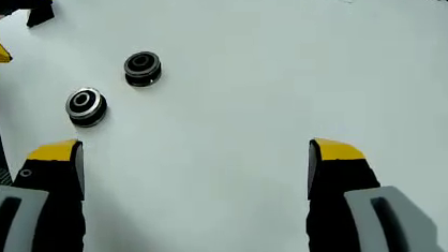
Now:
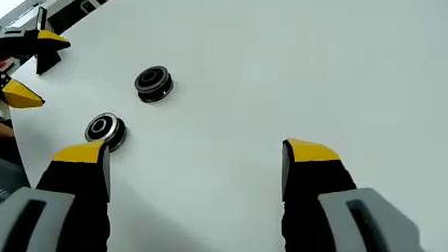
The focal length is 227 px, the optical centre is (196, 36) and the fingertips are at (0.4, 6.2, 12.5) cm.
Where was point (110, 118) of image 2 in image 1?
[94, 94]
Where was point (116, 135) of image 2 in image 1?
[97, 112]
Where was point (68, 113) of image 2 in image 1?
[51, 75]
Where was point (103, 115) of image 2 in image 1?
[87, 89]
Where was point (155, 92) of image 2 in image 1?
[144, 78]
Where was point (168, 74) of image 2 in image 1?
[159, 62]
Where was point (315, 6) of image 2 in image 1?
[316, 33]
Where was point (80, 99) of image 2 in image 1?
[66, 64]
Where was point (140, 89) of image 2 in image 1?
[129, 72]
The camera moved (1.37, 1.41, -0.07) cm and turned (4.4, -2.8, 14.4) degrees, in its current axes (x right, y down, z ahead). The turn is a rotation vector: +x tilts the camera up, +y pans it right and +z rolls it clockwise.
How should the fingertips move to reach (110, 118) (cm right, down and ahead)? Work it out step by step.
Same point in image 1: (94, 94)
Lens distortion: noticeable, but triangulation still works here
Without the rotation = (94, 94) rotated by (-4.4, 2.8, -14.4) degrees = (124, 134)
Disparity in y = 134 - 118 = 16 px
Pixels from centre = 134 - 36 = 98 px
Depth = (focal length * move down - pixels from centre * move ahead) / disparity = (227 * 1.41 - 98 * (-0.07)) / 16 = (320.07 - (-6.86)) / 16 = 326.93 / 16 = 20.4 cm
Right of the camera ~ -8.5 cm
Down from the camera ~ 8.1 cm
From the fingertips = (right, down, depth) - fingertips = (-8.5, 8.1, 20.4) - (0.4, 6.2, 12.5) = (-8.9, 1.9, 7.9) cm
Between the fingers? no
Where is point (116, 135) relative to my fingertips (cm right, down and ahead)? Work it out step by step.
Same point in image 1: (97, 112)
Lens distortion: noticeable, but triangulation still works here
Without the rotation = (97, 112) rotated by (-4.4, 2.8, -14.4) degrees = (131, 152)
Disparity in y = 152 - 135 = 17 px
Pixels from centre = 152 - 36 = 116 px
Depth = (focal length * move down - pixels from centre * move ahead) / disparity = (227 * 1.41 - 116 * (-0.07)) / 17 = (320.07 - (-8.12)) / 17 = 328.19 / 17 = 19.3 cm
Right of the camera ~ -7.6 cm
Down from the camera ~ 9.4 cm
From the fingertips = (right, down, depth) - fingertips = (-7.6, 9.4, 19.3) - (0.4, 6.2, 12.5) = (-8.0, 3.2, 6.8) cm
Between the fingers? no
